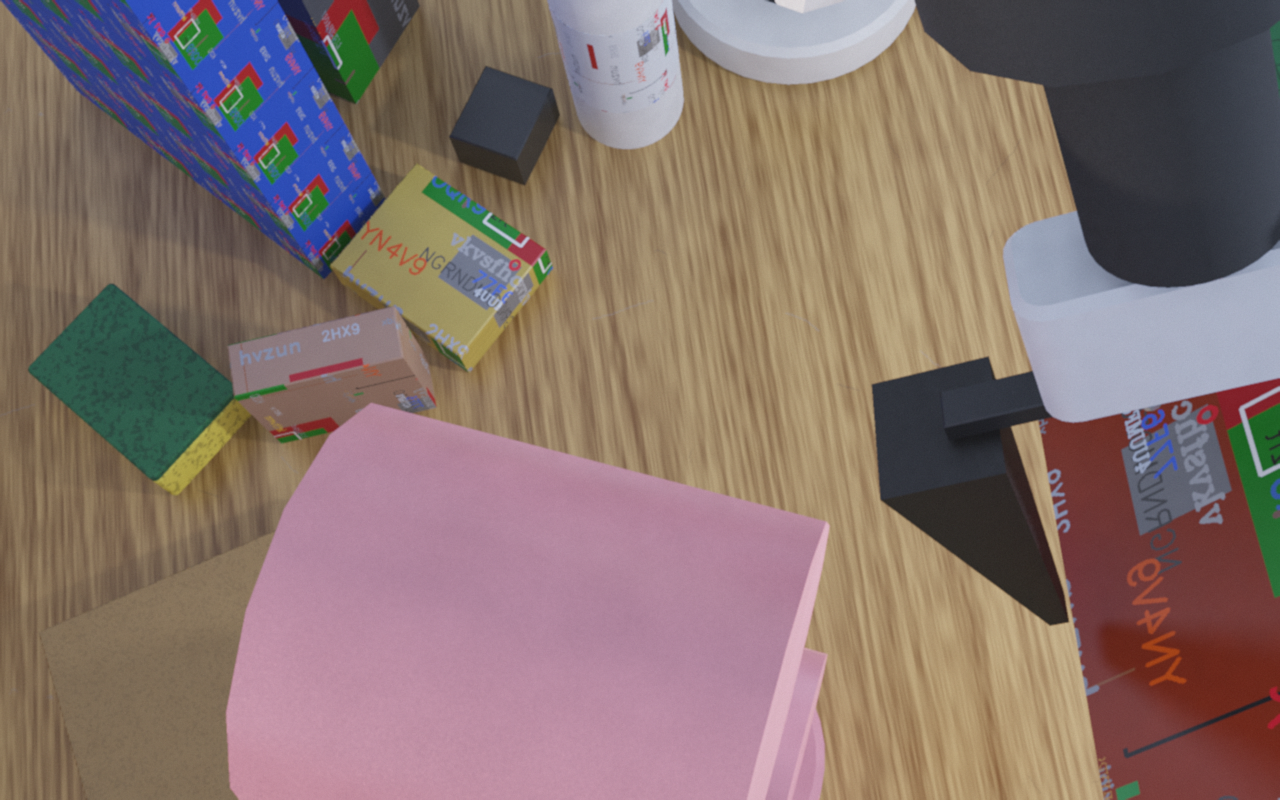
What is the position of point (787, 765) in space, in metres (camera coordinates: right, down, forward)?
(0.055, 0.137, 0.588)

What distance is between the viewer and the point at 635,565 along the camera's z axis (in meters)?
0.30

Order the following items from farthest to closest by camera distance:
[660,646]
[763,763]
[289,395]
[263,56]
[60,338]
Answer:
[60,338], [289,395], [263,56], [763,763], [660,646]

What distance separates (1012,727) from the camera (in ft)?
2.44

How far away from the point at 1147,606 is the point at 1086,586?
0.02m

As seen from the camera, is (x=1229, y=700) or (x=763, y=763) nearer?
(x=763, y=763)

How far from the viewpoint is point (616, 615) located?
0.961ft

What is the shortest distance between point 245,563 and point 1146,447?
1.507ft

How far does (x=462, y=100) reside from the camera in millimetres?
880

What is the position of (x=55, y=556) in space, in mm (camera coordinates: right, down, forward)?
(-304, 81, 814)

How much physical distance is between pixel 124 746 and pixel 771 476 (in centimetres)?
34.0

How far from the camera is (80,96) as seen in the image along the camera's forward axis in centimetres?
90.4

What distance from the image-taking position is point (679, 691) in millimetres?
287

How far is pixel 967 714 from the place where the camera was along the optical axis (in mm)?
747

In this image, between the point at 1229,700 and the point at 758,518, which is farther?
the point at 1229,700

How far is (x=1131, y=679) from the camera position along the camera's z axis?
440 millimetres

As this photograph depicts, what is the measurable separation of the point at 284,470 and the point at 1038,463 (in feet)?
1.27
